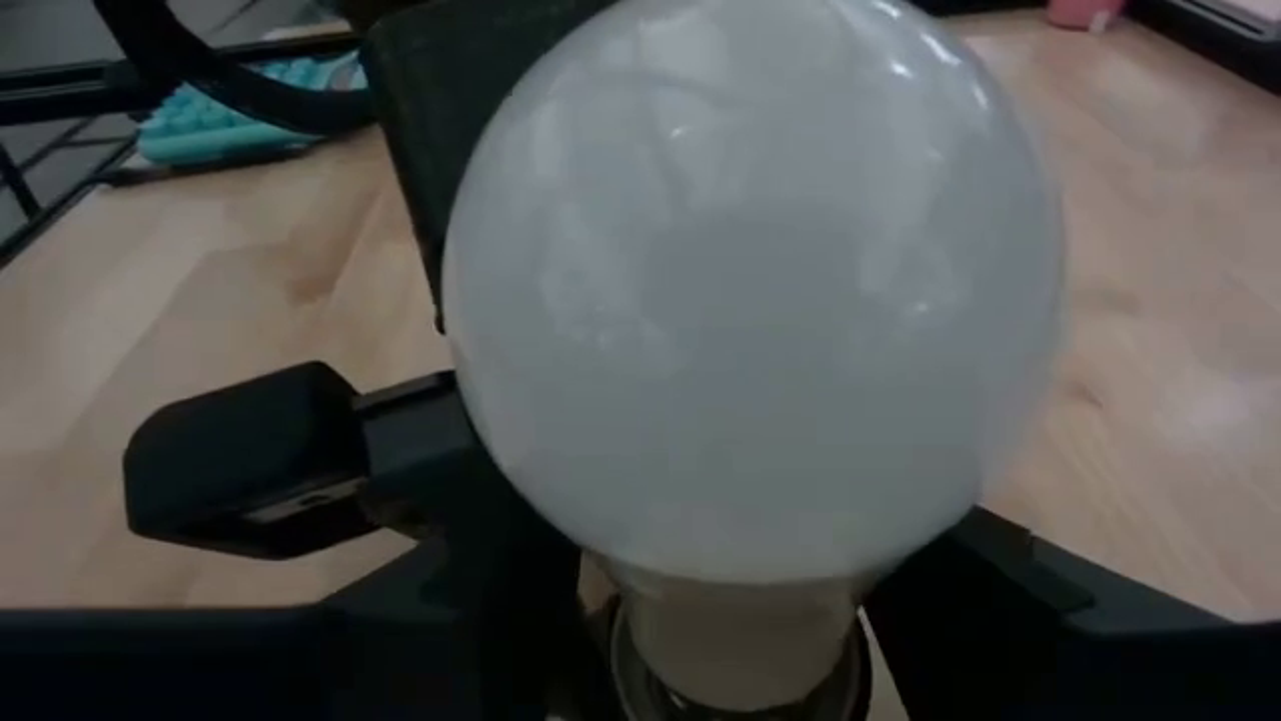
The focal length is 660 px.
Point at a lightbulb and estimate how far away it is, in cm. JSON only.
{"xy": [753, 257], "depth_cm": 5.4}
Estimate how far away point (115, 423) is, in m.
0.260
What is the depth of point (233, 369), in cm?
27.7
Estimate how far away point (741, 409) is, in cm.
5.6
